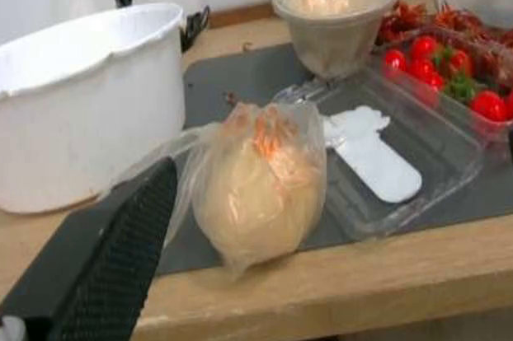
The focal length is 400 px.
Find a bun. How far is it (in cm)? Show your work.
Position in the image: (261, 191)
Opposite edges: (193, 189), (326, 189)
Span in pixels = 326 - 193 = 133 px
True span ≈ 8.4 cm
Distance = focal length * true span / span in pixels = 400 * 8.4 / 133 = 25.3 cm
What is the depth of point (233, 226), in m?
0.23
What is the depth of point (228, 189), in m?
0.23
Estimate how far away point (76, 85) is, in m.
0.31
